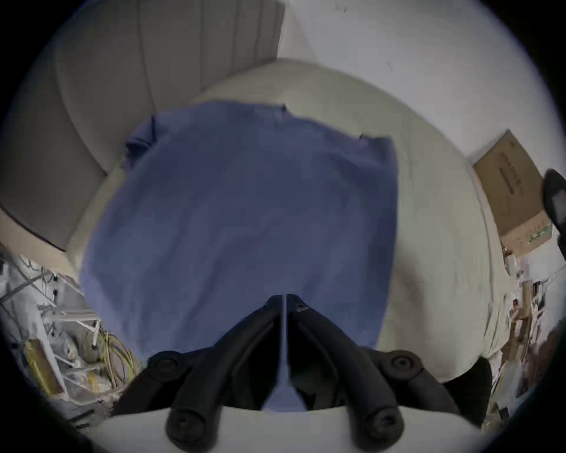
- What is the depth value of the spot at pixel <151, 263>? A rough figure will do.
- ~16 cm
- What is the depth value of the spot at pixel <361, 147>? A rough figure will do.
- ~25 cm
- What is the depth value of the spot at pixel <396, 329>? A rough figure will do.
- ~15 cm
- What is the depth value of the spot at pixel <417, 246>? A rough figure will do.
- ~19 cm
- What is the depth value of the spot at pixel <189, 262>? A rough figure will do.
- ~17 cm
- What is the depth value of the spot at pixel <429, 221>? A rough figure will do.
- ~22 cm
